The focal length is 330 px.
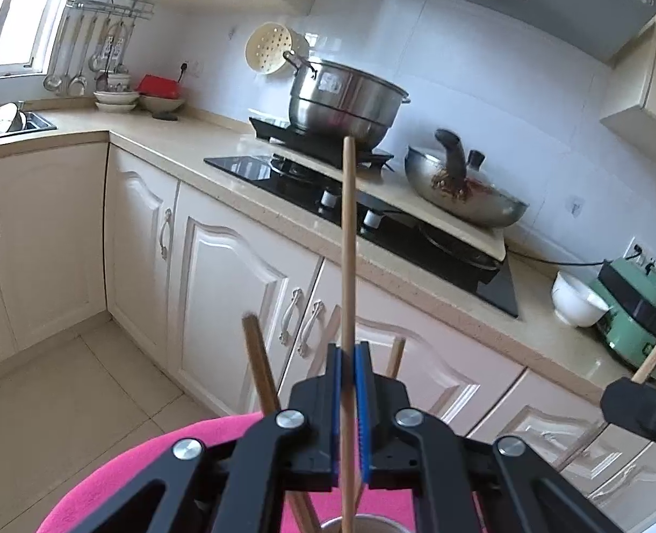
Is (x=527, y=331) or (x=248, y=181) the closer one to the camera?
(x=527, y=331)

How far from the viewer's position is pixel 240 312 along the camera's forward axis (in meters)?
0.735

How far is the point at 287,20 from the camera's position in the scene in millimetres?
1044

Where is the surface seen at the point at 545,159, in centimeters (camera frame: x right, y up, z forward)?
(65.5, 32.8, 80.7)

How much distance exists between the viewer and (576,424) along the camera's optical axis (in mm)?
438

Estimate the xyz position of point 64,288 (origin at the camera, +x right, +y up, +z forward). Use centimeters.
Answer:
(-93.4, -7.2, 89.3)

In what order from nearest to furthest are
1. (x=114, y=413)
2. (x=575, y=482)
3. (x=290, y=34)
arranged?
(x=575, y=482) → (x=114, y=413) → (x=290, y=34)

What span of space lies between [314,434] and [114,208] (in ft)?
3.574

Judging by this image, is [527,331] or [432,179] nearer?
[527,331]

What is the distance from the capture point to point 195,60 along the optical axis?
4.240ft

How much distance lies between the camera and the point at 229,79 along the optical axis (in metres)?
1.239

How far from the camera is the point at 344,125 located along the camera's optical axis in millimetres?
725

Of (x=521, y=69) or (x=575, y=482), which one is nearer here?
(x=575, y=482)

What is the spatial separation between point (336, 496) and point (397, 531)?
123 millimetres

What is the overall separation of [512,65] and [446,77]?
8.89 inches

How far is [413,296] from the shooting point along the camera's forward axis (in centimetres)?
51.7

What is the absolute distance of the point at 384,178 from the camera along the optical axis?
79.6 centimetres

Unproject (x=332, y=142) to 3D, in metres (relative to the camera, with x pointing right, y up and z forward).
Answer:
(0.008, 0.293, 0.742)

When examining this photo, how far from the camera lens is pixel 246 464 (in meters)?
0.061

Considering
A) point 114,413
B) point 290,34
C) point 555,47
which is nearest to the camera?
point 555,47

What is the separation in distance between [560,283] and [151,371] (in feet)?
4.256

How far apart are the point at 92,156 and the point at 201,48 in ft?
2.832

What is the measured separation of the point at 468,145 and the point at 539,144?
0.231 meters
